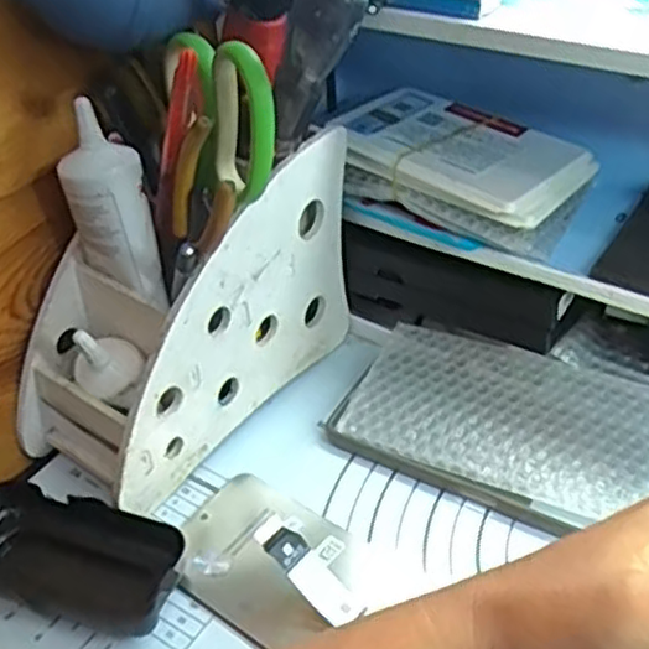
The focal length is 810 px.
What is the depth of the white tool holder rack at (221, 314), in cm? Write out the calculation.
Edges: (18, 440), (344, 146)
Physical size ≈ 23.1 cm
Size in pixels = √((344 - 18)² + (440 - 146)²) = 439 px
Depth = focal length × physical size / size in pixels = 810 × 23.1 / 439 = 42.6 cm
